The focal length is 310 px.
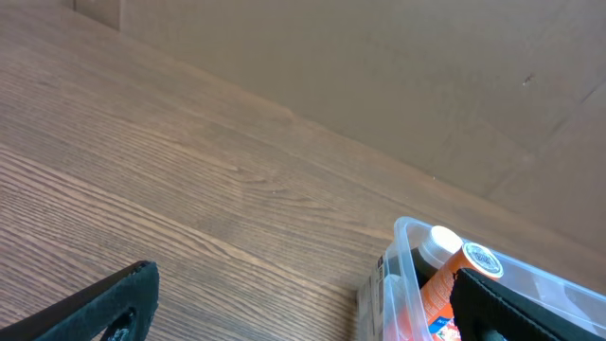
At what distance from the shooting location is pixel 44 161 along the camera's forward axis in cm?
29.2

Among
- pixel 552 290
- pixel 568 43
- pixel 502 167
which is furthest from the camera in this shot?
pixel 502 167

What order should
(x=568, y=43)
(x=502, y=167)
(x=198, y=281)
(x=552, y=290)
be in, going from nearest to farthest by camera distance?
(x=198, y=281) → (x=552, y=290) → (x=568, y=43) → (x=502, y=167)

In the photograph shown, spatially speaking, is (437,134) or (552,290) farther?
(437,134)

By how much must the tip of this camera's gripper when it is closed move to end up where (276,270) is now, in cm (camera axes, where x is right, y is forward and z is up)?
(-2.7, 20.3, -6.2)

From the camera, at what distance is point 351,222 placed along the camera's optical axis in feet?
1.326

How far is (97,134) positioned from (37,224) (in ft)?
0.452

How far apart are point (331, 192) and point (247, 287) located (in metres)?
0.203

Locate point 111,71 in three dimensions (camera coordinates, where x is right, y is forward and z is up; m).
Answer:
(-0.295, 0.465, 0.153)

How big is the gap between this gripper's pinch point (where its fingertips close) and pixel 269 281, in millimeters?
205

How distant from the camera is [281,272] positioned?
11.82 inches

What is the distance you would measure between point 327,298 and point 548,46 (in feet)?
1.701

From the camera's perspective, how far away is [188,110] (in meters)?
0.464

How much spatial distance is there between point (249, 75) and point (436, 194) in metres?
0.418

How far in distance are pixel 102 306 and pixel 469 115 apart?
610mm

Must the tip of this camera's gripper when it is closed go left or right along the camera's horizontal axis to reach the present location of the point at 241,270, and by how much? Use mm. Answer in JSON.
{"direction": "left", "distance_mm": 57}

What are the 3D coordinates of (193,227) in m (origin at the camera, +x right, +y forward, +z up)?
(-0.108, 0.300, -0.055)

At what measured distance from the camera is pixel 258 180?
0.397 metres

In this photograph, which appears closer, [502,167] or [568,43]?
[568,43]

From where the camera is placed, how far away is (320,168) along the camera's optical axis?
483 mm

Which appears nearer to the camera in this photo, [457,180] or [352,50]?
[352,50]

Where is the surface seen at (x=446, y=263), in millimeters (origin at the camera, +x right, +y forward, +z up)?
(98, 212, -64)

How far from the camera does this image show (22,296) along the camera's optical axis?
0.665 feet

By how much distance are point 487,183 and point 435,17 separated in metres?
0.339

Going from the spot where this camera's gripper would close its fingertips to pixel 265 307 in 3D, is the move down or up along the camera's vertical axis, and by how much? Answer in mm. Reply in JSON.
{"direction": "down", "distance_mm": 83}

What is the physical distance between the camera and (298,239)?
13.53 inches

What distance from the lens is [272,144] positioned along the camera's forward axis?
481 mm
